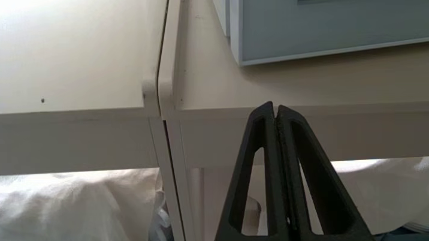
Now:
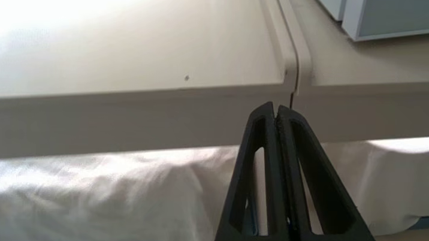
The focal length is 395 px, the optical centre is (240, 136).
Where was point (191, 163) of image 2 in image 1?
[105, 180]
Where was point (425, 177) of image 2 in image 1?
[355, 196]
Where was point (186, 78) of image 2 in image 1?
[42, 101]
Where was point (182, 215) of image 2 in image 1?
[98, 234]
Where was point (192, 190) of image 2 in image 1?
[107, 208]
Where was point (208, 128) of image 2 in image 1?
[78, 153]
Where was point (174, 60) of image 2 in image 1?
[40, 79]
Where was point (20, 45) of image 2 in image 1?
out of view
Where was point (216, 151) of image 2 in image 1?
[134, 167]
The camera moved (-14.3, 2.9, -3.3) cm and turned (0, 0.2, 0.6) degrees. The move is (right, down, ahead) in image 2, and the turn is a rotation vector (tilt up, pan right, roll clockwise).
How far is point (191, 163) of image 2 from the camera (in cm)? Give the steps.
Match in image 1: (105, 180)
Lens distortion: small
Corrected for the turn = (105, 180) rotated by (0, -0.2, -0.6) degrees = (104, 181)
Disparity in x = 104 - 191 = -87 px
Pixels from centre = 104 - 240 = -136 px
Depth = (focal length * move right - pixels from centre * move ahead) / disparity = (395 * (-14.3) - (-136) * (-3.3)) / (-87) = (-5648.5 - 448.8) / (-87) = -6097.3 / (-87) = 70.1 cm
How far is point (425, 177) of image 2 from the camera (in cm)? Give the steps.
Match in image 1: (355, 196)
Lens distortion: small
Corrected for the turn = (355, 196) rotated by (0, -0.2, -0.6) degrees = (354, 195)
Disparity in x = 354 - 425 = -71 px
Pixels from centre = 354 - 240 = 114 px
Depth = (focal length * move right - pixels from centre * move ahead) / disparity = (395 * (-14.3) - 114 * (-3.3)) / (-71) = (-5648.5 - (-376.2)) / (-71) = -5272.3 / (-71) = 74.3 cm
